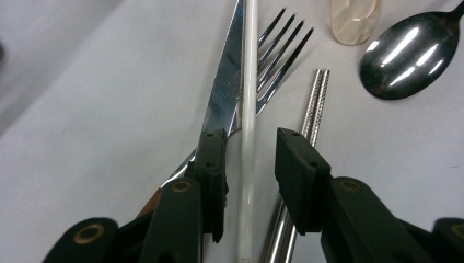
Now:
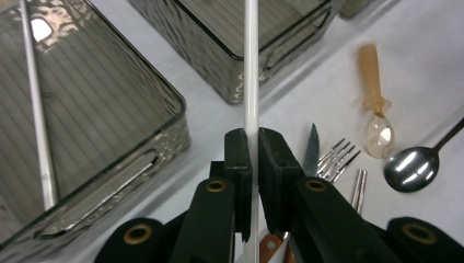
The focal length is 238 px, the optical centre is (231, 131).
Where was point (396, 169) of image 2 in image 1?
[382, 61]
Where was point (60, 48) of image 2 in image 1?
out of view
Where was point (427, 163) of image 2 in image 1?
[436, 45]
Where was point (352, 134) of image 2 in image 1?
[308, 6]
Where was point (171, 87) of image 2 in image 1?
out of view
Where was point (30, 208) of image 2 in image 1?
out of view
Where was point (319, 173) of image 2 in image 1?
[244, 83]
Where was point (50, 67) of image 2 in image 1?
out of view
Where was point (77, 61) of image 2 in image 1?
out of view
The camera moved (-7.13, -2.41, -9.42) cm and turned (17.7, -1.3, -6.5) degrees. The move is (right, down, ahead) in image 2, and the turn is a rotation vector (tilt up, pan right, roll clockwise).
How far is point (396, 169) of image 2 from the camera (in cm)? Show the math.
Match in image 1: (382, 61)
Lens distortion: small
Without the rotation = (382, 61) rotated by (-17.7, 1.3, 6.5) degrees = (388, 153)
Disparity in y = 153 − 169 = -16 px
Pixels from centre = 153 − 131 = 22 px
Depth = (focal length × move down − pixels from centre × move ahead) ÷ disparity = (238 × (-2.41) − 22 × (-9.42)) ÷ (-16) = (-573.58 − (-207.24)) ÷ (-16) = -366.34 ÷ (-16) = 22.9 cm
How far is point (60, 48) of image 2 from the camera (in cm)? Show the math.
Match in image 1: out of view, so can't triangulate
Depth ≈ 24.6 cm
